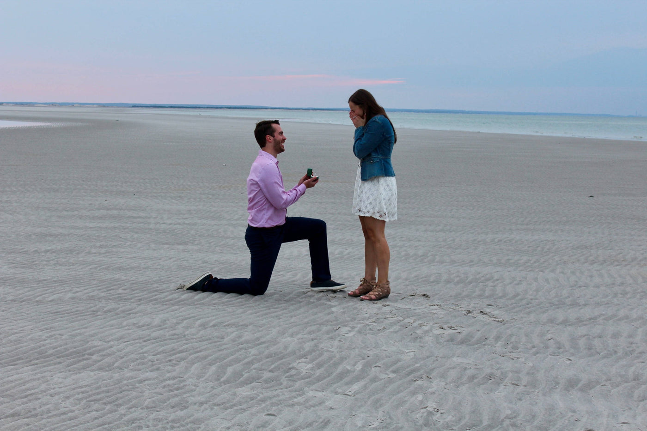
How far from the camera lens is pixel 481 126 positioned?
216 ft

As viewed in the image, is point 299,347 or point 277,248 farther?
point 277,248

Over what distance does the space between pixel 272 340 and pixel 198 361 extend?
25.3 inches

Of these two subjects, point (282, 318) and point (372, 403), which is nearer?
point (372, 403)

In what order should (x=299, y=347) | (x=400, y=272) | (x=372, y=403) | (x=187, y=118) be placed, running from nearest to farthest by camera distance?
(x=372, y=403) → (x=299, y=347) → (x=400, y=272) → (x=187, y=118)

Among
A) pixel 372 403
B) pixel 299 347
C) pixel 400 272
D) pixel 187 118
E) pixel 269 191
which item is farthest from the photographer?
pixel 187 118

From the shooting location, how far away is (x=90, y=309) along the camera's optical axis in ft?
17.2

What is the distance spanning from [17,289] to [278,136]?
2.96m

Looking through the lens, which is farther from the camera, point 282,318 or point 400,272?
point 400,272

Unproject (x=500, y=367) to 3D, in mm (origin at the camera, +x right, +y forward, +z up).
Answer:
(1252, 4242, -1077)

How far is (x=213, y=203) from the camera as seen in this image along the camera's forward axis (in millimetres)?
11422

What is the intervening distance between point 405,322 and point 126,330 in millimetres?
2270

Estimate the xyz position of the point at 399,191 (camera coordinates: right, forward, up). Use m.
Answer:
(1.71, 13.45, 0.53)

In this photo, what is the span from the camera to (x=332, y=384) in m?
3.95

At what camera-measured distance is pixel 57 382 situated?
3838 millimetres

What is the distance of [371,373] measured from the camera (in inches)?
161

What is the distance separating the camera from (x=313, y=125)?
176ft

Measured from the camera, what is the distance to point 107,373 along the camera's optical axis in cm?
400

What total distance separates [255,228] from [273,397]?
2073mm

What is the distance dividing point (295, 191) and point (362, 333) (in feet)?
4.67

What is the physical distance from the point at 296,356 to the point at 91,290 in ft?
8.43

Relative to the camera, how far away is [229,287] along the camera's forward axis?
5766 millimetres

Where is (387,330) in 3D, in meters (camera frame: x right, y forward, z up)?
(0.52, 4.86, -0.93)
